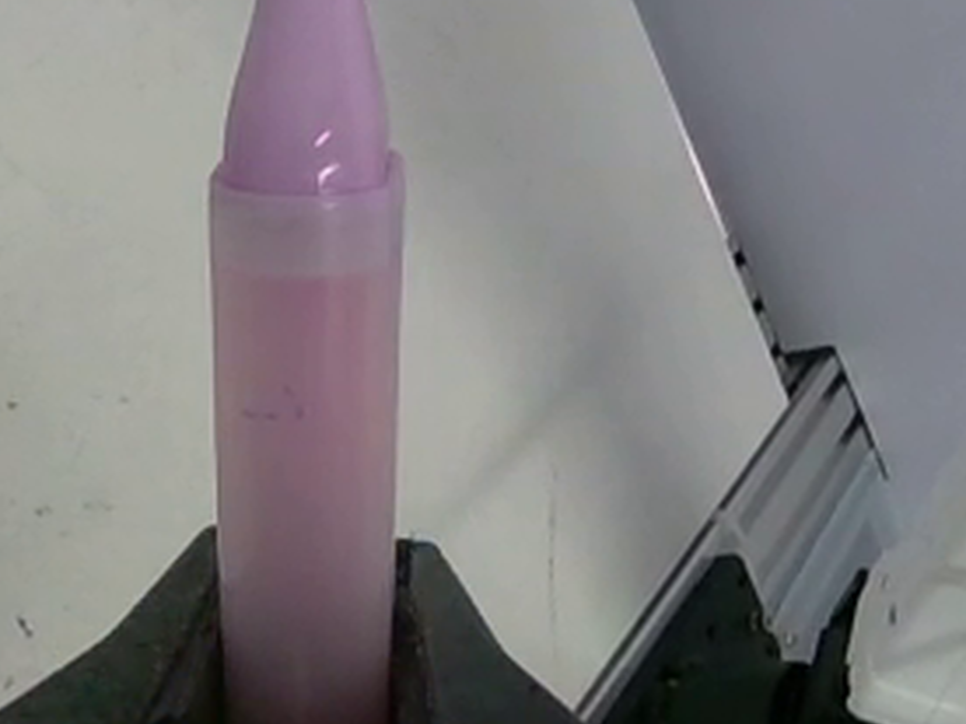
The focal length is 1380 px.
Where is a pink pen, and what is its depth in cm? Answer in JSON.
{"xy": [302, 215], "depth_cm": 9.8}
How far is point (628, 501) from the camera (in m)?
0.626
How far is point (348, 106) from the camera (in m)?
0.098
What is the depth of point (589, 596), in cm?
59.1
